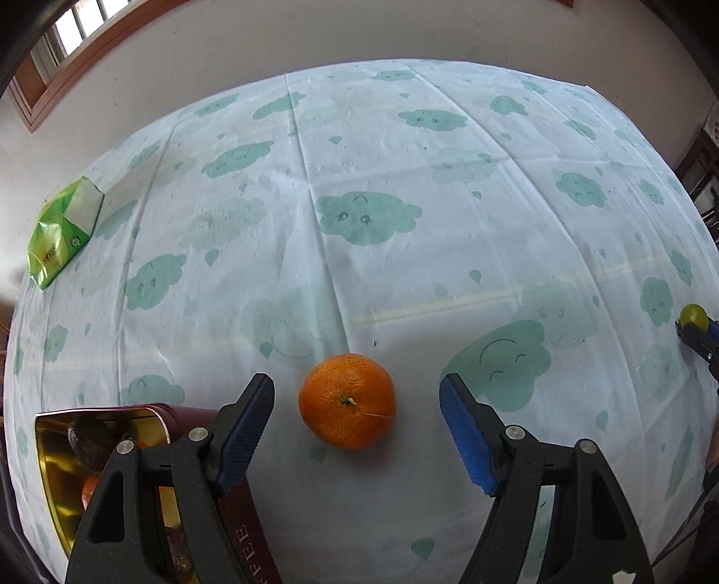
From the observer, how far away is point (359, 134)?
205 mm

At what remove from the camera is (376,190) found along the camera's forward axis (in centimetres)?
17.6

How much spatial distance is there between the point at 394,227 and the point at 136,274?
202 mm

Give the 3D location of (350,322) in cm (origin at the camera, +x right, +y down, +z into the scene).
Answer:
(-0.4, 0.9, 14.1)

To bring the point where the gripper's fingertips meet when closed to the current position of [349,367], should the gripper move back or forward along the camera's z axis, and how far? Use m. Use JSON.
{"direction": "back", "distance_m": 0.025}

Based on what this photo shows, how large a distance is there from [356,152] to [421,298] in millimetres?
133

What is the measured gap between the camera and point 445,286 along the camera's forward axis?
0.477 feet

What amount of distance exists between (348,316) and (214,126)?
0.295 m

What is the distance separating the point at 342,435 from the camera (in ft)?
0.316

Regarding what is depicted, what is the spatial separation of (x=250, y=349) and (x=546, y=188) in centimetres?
24.4

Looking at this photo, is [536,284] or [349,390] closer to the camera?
[349,390]

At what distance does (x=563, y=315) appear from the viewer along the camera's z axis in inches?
5.22

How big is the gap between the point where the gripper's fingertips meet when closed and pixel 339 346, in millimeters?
18

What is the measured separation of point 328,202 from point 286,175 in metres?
0.050

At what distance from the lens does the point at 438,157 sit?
188 millimetres

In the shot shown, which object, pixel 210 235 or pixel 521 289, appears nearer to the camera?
pixel 521 289

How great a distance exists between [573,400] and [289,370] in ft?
0.518

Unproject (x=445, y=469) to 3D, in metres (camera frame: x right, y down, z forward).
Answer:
(0.041, 0.077, 0.109)

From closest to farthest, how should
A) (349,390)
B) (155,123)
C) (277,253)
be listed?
(349,390) → (277,253) → (155,123)

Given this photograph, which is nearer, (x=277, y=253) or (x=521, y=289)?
(x=521, y=289)

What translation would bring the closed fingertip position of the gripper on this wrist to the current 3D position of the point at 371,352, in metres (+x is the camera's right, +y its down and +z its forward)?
(0.007, -0.012, 0.004)

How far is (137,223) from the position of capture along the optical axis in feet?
0.635

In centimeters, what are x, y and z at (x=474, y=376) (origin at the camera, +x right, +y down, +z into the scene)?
(5.8, 3.5, 12.6)

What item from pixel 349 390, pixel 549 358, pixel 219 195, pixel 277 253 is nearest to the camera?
pixel 349 390

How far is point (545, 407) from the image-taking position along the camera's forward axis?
0.115 metres

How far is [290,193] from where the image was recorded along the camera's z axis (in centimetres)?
18.1

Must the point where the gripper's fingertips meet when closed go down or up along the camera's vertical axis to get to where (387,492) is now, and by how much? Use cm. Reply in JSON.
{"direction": "down", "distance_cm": 5.2}
